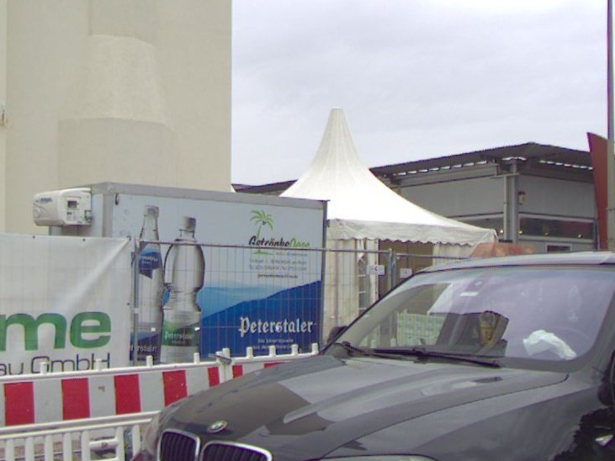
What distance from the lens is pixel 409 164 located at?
25898mm

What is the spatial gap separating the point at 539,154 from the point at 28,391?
21262 millimetres

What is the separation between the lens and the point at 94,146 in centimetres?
1511

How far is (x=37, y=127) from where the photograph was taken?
48.9ft

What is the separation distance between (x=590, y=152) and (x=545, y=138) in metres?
1.36

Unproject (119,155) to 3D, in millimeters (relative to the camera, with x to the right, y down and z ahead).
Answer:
(-3520, -1367, 15281)

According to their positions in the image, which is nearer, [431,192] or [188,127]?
[188,127]

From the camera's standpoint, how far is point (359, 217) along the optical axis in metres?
17.4

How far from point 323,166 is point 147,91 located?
206 inches

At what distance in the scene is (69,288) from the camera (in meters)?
6.96

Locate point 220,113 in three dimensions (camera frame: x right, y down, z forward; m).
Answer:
(-1.90, -2.41, 17.85)

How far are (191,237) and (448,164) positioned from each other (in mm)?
16574

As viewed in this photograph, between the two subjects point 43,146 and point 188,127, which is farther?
point 188,127

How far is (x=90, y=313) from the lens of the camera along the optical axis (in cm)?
707

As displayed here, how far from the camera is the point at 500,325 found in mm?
5924

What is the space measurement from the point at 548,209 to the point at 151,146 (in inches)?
525

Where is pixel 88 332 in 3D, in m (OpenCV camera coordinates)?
(-1.93, 0.86, 7.08)

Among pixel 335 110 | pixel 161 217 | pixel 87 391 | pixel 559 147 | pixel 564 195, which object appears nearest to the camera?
pixel 87 391

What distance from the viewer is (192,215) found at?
9427 millimetres

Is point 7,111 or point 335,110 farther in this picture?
point 335,110

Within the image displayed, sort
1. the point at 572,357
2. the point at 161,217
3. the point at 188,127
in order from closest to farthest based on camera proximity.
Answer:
the point at 572,357 < the point at 161,217 < the point at 188,127

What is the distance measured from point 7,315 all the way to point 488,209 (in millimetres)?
19087

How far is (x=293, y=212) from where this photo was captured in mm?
10333
